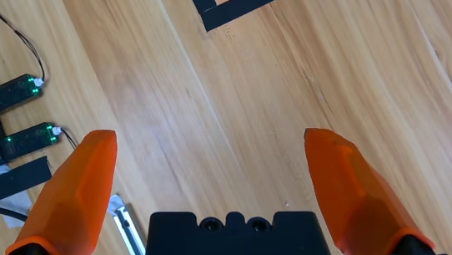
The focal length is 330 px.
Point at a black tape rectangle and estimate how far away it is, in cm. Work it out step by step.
Position in the image: (34, 173)
Opposite edges: (7, 173), (15, 193)
Size in the image = sqrt((15 - 7)**2 + (193 - 173)**2) = 22 px
Actual size ~ 2.2 cm
Depth = focal length * actual size / size in the image = 330 * 2.2 / 22 = 33.0 cm
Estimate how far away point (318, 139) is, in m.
0.134
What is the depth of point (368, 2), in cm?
31.6
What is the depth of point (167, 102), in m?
0.325
